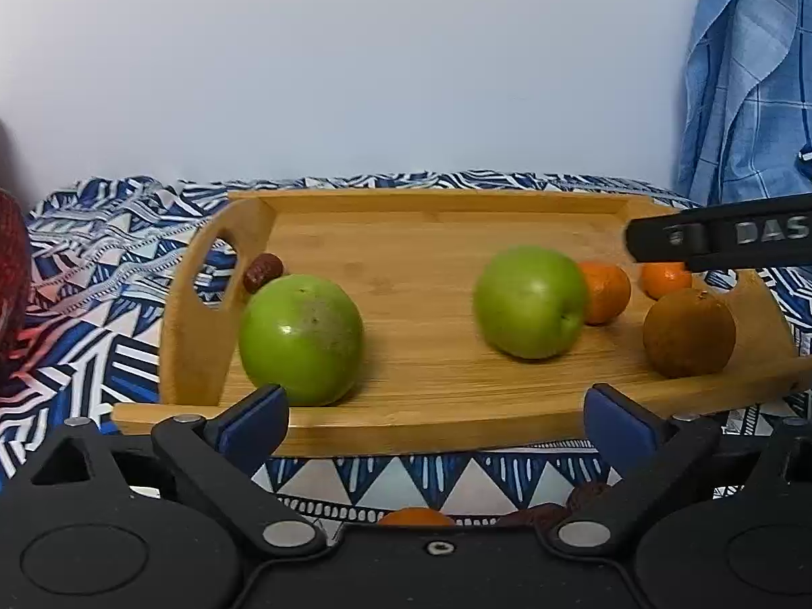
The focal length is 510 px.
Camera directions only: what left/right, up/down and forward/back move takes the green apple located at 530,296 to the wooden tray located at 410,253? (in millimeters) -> 64 millimeters to the left / 23 millimeters up / 113 millimeters forward.
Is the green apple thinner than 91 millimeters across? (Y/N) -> Y.
